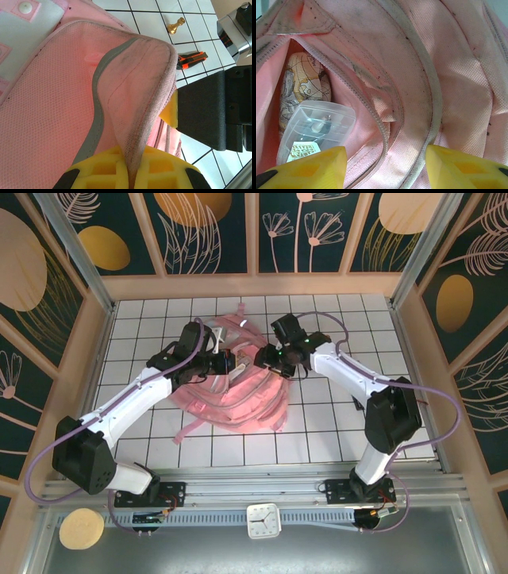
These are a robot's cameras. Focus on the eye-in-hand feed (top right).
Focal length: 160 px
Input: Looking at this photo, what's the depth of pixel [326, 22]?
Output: Maybe 10.6cm.
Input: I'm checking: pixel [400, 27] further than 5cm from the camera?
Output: yes
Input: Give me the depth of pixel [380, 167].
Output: Approximately 11.0cm.
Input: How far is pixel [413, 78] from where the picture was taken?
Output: It's 9.8cm away.
